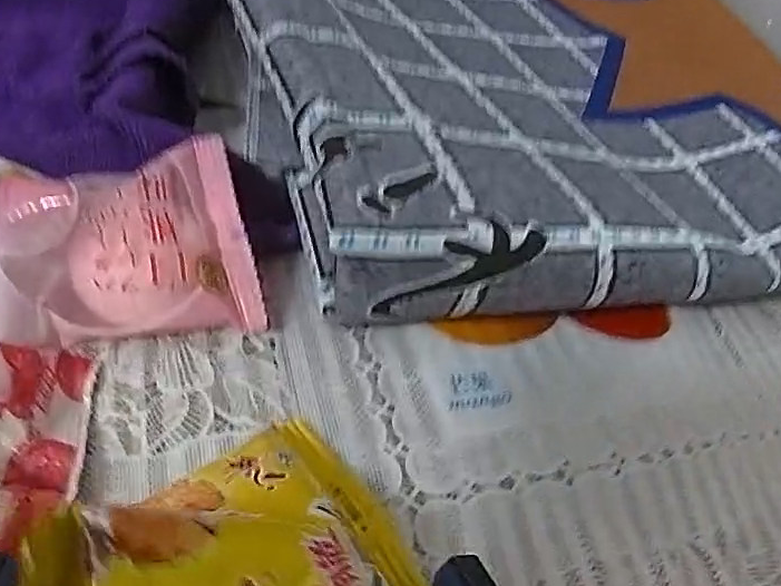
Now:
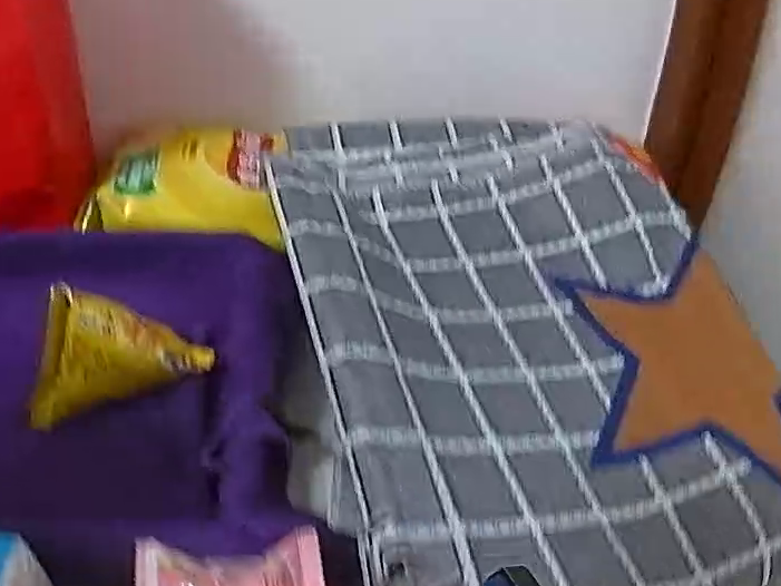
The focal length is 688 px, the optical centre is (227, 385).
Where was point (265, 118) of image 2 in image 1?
out of view
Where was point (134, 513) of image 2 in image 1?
out of view
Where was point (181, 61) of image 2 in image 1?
out of view
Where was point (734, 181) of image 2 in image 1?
out of view
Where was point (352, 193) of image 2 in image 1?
out of view
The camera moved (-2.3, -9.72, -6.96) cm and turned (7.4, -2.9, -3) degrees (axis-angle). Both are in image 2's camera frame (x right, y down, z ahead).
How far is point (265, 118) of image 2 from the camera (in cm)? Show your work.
Same point in image 1: out of view, so can't triangulate
Depth by eye ≈ 47.1 cm
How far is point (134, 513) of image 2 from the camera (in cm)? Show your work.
Same point in image 1: out of view, so can't triangulate
Depth by eye ≈ 28.6 cm
